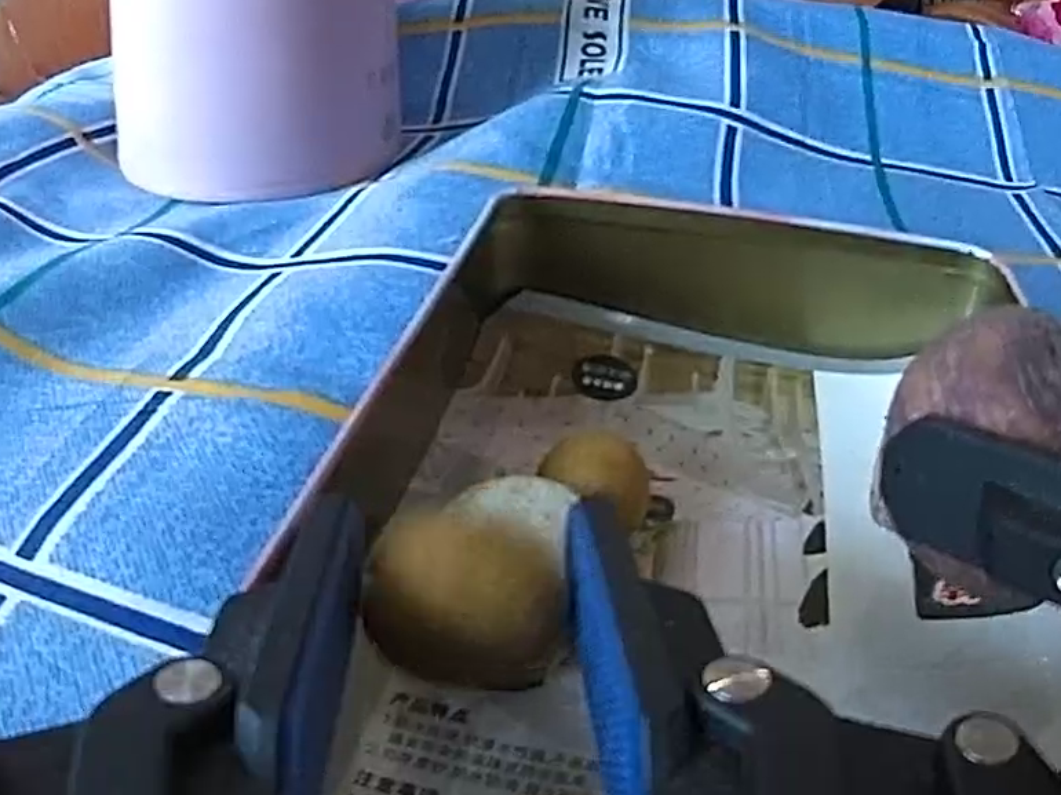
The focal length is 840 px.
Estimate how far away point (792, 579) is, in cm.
16.8
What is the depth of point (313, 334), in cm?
25.1
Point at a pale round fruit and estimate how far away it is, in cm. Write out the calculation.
Pixel: (594, 463)
Endpoints: (560, 441), (649, 501)
Span in the image = √((649 − 560)² + (501 − 441)²) = 107 px
Actual span ≈ 2.3 cm
Depth = focal length × actual span ÷ span in the image = 840 × 2.3 ÷ 107 = 18.1 cm
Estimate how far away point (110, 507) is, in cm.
18.5
